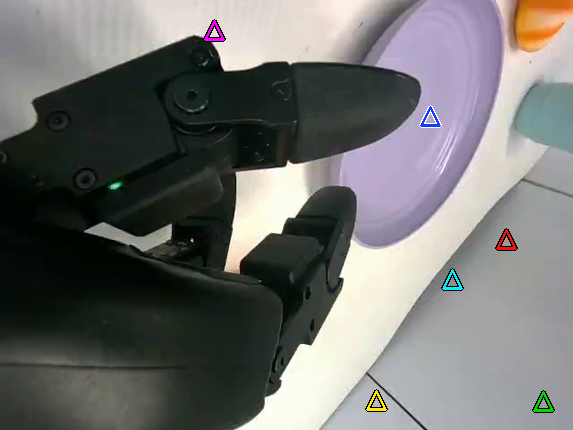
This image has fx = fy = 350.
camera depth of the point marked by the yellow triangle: 53 cm.
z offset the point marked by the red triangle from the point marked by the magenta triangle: 41 cm.
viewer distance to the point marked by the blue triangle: 33 cm.
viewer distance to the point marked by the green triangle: 46 cm.
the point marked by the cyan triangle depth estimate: 58 cm.
